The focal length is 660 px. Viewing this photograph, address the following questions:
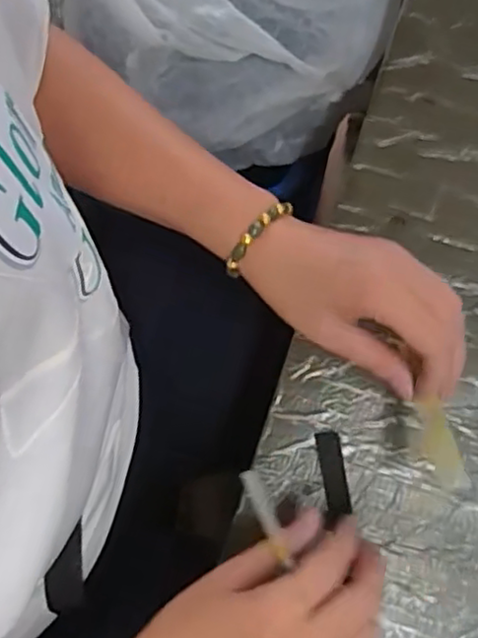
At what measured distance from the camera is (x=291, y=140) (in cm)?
60.1

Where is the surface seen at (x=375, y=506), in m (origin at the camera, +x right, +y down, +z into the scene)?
(0.084, 0.115, 0.406)

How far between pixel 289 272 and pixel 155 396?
275 mm

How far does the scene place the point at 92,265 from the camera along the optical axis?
1.007ft

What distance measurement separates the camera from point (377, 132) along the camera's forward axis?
1.472 feet

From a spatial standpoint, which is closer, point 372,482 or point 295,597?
point 295,597

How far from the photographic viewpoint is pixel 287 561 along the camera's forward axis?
346 mm

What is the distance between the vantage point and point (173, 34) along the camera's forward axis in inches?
18.79

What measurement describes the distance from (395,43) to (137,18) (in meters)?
0.18

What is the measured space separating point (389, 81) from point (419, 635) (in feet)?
1.19

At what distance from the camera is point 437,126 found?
45.1cm

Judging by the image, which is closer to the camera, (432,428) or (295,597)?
(295,597)

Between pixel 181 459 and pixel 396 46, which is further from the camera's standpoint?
pixel 181 459

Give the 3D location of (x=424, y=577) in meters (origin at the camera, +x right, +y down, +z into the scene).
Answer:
(0.112, 0.156, 0.397)

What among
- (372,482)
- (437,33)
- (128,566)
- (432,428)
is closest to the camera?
(432,428)

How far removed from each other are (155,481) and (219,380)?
0.10 metres

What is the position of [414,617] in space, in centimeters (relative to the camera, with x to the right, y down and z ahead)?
(10.5, 17.8, 39.3)

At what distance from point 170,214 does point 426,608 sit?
281 mm

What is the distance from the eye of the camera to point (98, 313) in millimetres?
328

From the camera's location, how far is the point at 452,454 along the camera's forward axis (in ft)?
1.18

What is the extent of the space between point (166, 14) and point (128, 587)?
45.8 cm

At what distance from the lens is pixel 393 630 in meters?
0.39

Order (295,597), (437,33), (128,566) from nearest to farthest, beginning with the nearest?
(295,597), (437,33), (128,566)
